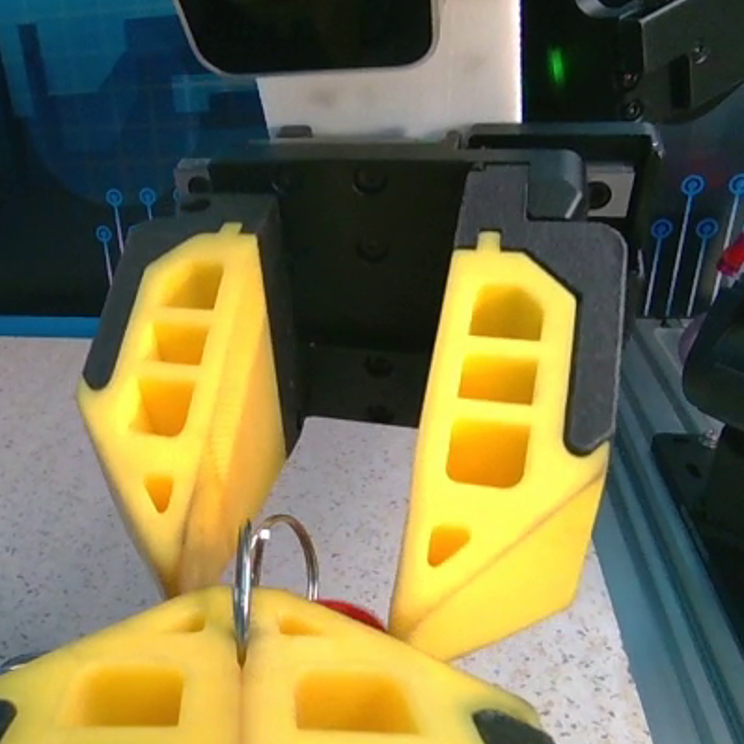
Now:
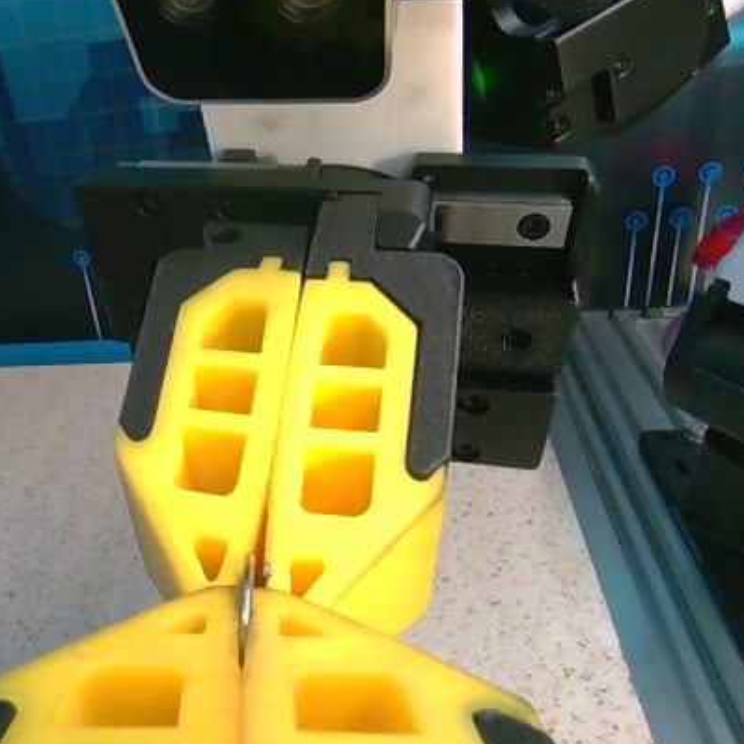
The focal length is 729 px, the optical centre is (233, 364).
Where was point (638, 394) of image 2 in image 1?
[653, 399]
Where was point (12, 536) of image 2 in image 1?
[17, 495]
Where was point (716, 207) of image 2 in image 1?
out of view
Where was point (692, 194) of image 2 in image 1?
[720, 205]
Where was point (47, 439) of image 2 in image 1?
[58, 406]
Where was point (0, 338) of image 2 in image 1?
[18, 309]
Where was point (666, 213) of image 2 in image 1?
[692, 222]
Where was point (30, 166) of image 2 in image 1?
[59, 139]
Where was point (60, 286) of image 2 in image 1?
[80, 260]
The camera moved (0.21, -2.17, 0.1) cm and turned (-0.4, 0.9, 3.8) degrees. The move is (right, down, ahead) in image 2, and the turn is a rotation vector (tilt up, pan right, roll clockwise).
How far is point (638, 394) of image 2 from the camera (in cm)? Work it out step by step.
In image 1: (653, 399)
Lens distortion: small
Corrected for the turn = (653, 399) rotated by (0.4, -0.9, -3.8) degrees = (639, 366)
Shift in y = 366 - 394 = -28 px
Pixels from centre = 366 - 364 = 2 px
Depth = (focal length · move down - pixels from centre · move ahead) / shift = (729 · (-2.17) - 2 · 0.1) / (-28) = (-1581.93 - 0.2) / (-28) = -1582.13 / (-28) = 56.5 cm
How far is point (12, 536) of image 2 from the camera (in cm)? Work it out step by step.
In image 1: (17, 495)
Lens distortion: small
Corrected for the turn = (17, 495) rotated by (0.4, -0.9, -3.8) degrees = (14, 505)
Shift in y = 505 - 536 = -31 px
Pixels from centre = 505 - 364 = 141 px
Depth = (focal length · move down - pixels from centre · move ahead) / shift = (729 · (-2.17) - 141 · 0.1) / (-31) = (-1581.93 - 14.1) / (-31) = -1596.03 / (-31) = 51.5 cm
